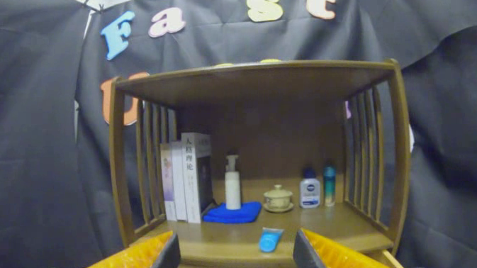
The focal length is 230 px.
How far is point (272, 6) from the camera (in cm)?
110.8
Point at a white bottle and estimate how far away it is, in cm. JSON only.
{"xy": [309, 188], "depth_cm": 64.8}
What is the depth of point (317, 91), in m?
0.54
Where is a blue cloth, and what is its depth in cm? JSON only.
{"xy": [217, 214], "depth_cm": 58.1}
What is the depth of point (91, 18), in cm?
107.4
